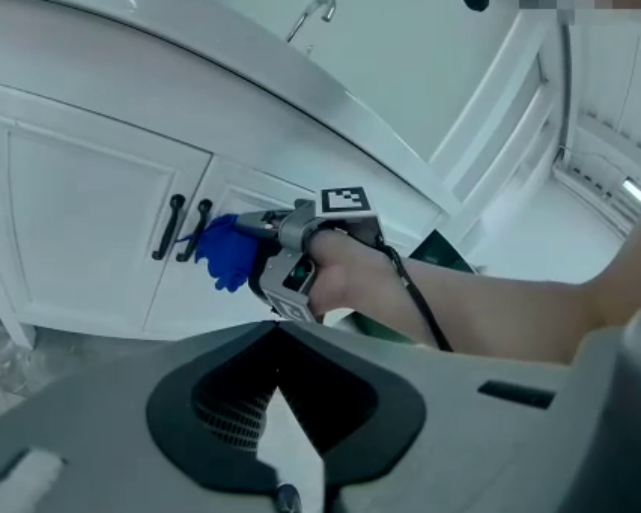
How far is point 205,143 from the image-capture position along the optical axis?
21.5 centimetres

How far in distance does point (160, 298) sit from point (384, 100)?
1.224m

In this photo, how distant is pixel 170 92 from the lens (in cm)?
15.6

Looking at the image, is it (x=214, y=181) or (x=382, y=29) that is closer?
(x=214, y=181)

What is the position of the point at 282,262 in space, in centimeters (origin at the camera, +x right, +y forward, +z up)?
(-4.0, 23.9, -0.7)

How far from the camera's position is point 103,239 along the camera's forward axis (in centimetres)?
23.5

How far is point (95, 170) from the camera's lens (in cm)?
16.9

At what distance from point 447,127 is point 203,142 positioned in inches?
67.13

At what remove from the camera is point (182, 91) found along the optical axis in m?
0.161

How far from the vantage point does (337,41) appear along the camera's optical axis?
0.662 meters

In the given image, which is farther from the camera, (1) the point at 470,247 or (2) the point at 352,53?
(1) the point at 470,247

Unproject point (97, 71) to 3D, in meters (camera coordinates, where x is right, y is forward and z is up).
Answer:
(-0.202, 0.102, 0.164)

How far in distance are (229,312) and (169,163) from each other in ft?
1.246

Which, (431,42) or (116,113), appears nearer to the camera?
(116,113)

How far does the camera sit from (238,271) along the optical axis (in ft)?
0.944

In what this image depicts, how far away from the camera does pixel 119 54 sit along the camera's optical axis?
0.340 feet

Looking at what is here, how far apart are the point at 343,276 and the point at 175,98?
0.247 metres

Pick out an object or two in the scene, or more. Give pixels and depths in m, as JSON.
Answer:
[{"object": "tap", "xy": [330, 6], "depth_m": 0.349}, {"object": "white cabinet", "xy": [78, 155], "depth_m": 0.146}]
